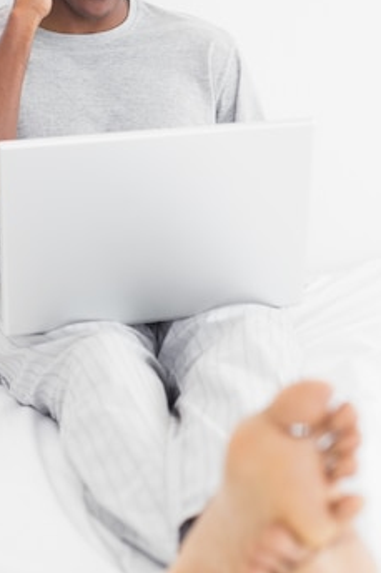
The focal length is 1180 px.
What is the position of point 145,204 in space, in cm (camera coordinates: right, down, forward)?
(-5, -9, 132)

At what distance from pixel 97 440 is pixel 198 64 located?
75cm

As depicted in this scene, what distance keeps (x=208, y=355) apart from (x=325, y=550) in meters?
0.48

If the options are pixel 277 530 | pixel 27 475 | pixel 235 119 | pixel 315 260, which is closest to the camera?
pixel 277 530

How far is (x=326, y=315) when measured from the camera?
6.08 feet

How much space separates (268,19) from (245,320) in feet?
3.18

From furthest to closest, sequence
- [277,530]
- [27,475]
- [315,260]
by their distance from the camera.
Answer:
[315,260], [27,475], [277,530]

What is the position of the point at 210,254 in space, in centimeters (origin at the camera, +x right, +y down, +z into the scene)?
(2, -4, 141)

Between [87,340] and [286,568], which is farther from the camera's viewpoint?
[87,340]

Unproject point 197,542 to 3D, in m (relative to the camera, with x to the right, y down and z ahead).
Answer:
(0.01, 0.21, 0.99)

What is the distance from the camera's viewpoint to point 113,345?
4.45ft

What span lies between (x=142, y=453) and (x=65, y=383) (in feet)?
0.63

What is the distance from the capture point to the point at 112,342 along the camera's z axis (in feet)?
4.46

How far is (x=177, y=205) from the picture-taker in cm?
134

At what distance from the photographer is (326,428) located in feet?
3.19

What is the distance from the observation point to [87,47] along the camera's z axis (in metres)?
1.76

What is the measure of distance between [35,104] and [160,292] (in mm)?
416

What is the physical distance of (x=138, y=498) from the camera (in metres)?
1.17

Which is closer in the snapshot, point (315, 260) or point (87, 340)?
point (87, 340)

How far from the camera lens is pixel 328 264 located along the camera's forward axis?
2.40 meters

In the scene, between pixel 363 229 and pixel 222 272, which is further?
pixel 363 229

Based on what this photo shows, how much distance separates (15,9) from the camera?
1624 millimetres

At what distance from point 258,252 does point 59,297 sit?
0.81 ft
